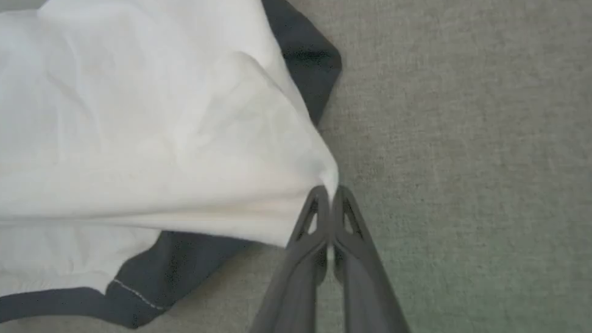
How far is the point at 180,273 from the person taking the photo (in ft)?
0.441

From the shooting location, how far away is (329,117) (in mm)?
129

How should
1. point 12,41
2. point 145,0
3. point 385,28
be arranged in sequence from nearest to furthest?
point 385,28
point 145,0
point 12,41

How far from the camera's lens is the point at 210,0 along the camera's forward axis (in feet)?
0.471

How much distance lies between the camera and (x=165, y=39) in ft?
0.509

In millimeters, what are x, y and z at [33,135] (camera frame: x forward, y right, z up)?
(188, -153, 18)

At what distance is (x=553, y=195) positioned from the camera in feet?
0.292

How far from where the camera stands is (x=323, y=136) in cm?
12.8

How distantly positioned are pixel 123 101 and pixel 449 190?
16.1 centimetres

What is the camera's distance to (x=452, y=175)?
0.104 metres

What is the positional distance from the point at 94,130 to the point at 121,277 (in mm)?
78

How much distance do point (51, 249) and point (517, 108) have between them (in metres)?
0.235

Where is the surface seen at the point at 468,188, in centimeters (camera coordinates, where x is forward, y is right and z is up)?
(10.0, 6.1, -0.8)

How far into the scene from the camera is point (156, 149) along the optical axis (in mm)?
145

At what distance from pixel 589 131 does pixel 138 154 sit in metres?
0.182

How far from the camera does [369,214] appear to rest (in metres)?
0.113

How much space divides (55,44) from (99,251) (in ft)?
0.430

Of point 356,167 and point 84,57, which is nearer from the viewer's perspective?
point 356,167

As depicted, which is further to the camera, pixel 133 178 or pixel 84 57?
pixel 84 57

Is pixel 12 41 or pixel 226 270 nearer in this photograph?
pixel 226 270

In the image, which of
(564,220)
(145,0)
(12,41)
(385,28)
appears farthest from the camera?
(12,41)

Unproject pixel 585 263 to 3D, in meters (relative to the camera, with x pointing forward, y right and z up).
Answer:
(0.082, 0.089, -0.030)

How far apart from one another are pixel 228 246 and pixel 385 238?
6.6 centimetres
